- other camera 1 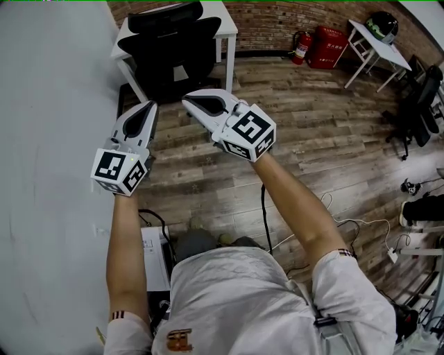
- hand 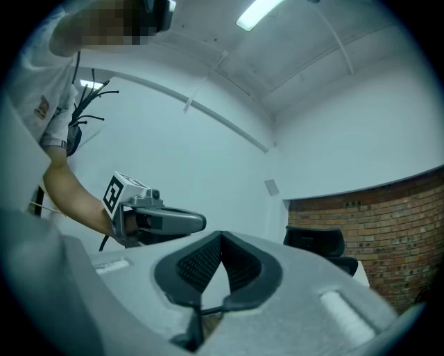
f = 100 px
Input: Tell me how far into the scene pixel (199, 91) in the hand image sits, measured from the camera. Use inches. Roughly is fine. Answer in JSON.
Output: {"answer_in": 44}
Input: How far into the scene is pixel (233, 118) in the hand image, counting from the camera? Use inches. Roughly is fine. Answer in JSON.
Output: {"answer_in": 52}
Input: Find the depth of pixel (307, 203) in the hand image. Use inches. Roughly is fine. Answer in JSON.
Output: {"answer_in": 45}
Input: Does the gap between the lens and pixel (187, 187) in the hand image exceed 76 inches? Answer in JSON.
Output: {"answer": false}
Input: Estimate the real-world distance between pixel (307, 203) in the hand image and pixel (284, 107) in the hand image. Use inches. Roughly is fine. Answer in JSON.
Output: {"answer_in": 75}
